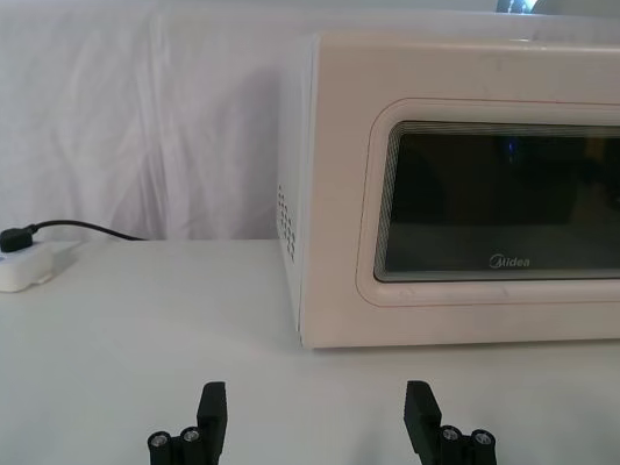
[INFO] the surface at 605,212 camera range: 374mm.
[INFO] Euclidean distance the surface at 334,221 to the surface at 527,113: 154mm.
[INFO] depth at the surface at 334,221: 334mm.
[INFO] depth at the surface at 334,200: 328mm.
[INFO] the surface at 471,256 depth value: 370mm.
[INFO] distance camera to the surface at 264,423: 310mm.
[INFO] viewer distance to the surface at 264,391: 341mm.
